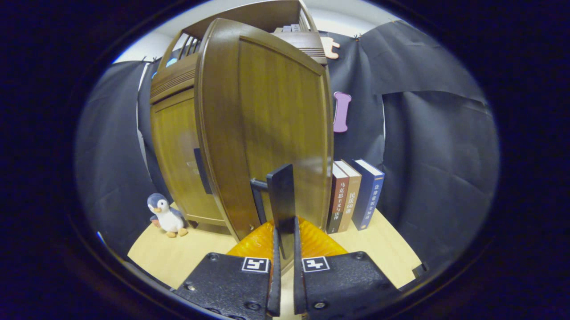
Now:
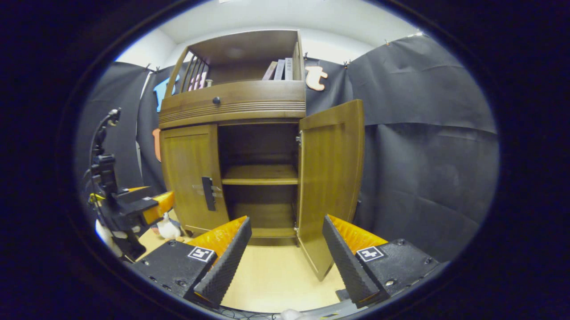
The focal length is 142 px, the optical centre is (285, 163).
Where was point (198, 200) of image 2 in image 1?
[195, 182]
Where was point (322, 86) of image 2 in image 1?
[336, 55]
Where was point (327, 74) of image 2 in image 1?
[338, 44]
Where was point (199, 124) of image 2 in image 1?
[190, 87]
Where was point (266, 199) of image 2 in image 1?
hidden
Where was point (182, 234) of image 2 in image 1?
[186, 226]
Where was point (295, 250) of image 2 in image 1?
hidden
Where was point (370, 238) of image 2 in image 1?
on the gripper
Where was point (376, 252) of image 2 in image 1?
on the gripper
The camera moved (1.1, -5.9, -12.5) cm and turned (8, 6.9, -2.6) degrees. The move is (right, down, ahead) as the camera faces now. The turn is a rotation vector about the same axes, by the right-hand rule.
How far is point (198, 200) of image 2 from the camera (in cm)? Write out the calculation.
Same point in image 1: (195, 182)
Lens distortion: too large to triangulate
Depth by eye ≈ 44.6 cm
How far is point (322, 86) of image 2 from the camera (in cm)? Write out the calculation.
Same point in image 1: (336, 55)
Lens distortion: too large to triangulate
Depth by eye ≈ 93.3 cm
